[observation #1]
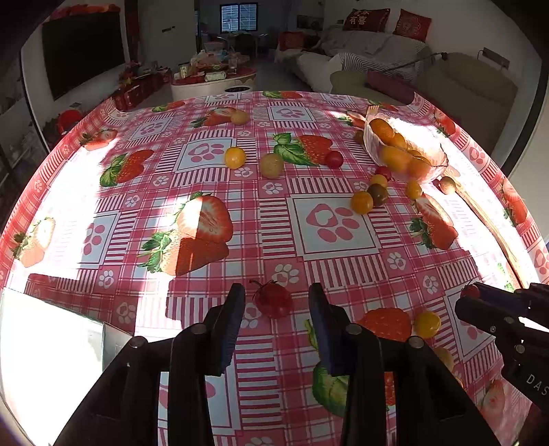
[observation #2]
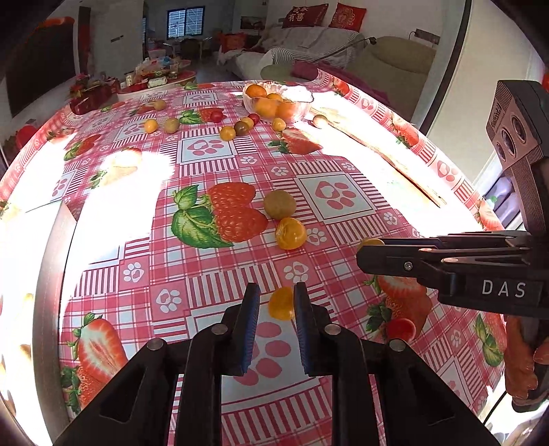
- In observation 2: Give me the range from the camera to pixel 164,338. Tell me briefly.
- Pixel 164,338 lies at roughly 11.4 cm from the camera.
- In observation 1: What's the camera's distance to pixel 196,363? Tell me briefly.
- Pixel 196,363 has a depth from the camera of 5.4 cm.
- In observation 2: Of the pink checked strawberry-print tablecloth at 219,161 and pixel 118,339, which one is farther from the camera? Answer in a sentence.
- Of pixel 118,339 and the pink checked strawberry-print tablecloth at 219,161, the camera is farther from the pink checked strawberry-print tablecloth at 219,161.
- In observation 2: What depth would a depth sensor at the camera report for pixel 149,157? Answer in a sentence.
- By my estimate, pixel 149,157 is 22.5 cm from the camera.
